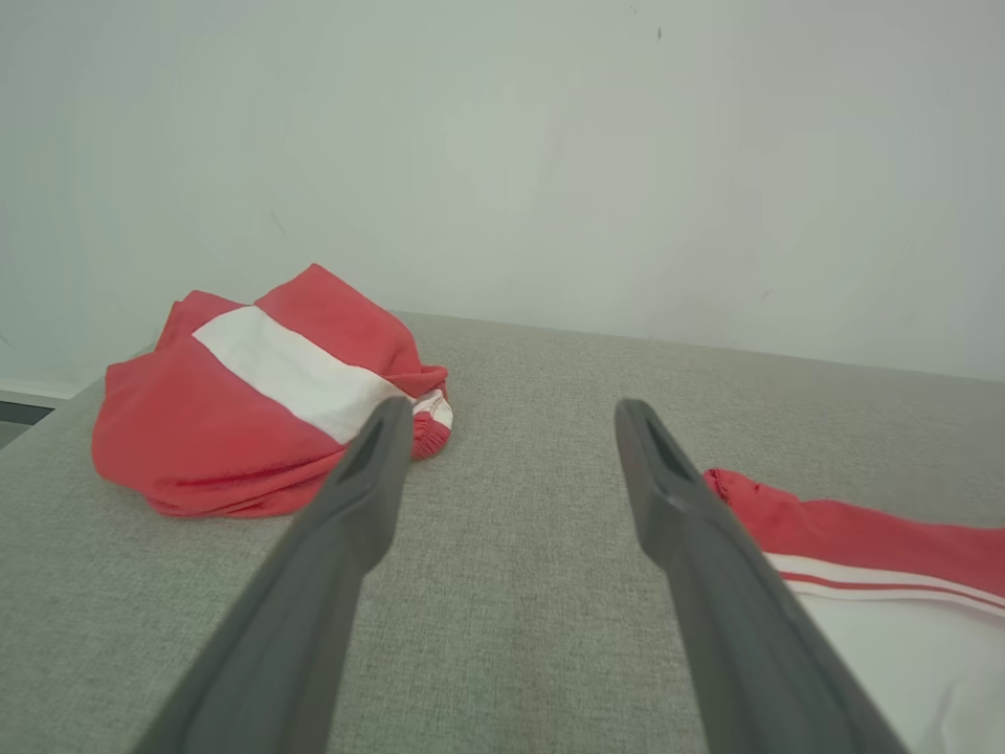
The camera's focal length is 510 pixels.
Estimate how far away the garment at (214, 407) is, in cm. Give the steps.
Real span ≈ 17.6 cm
Endpoints: (93, 435), (420, 362)
Span in pixels = √((420 − 93)² + (435 − 362)²) = 335 px
Depth = focal length × real span / span in pixels = 510 × 17.6 / 335 = 26.8 cm
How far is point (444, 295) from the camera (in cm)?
63.3
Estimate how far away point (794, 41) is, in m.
0.477
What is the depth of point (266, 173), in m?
0.578
